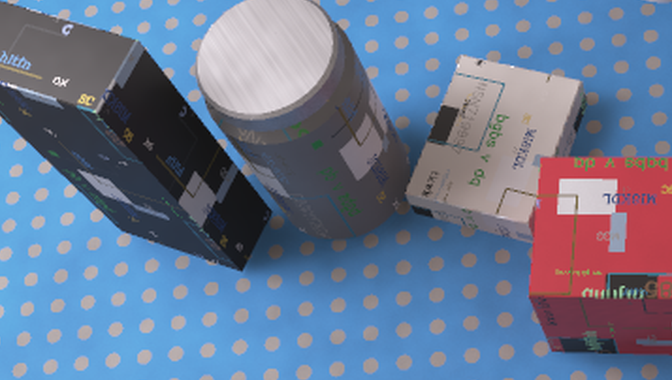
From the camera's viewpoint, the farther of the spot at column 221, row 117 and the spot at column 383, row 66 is the spot at column 383, row 66.
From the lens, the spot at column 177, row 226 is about 0.70 m away.
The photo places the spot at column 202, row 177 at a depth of 0.67 m.
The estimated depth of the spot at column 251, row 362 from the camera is 0.70 m.
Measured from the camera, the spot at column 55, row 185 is 0.79 m away.
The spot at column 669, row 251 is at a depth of 0.58 m.
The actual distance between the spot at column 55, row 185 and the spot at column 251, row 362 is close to 0.18 m.
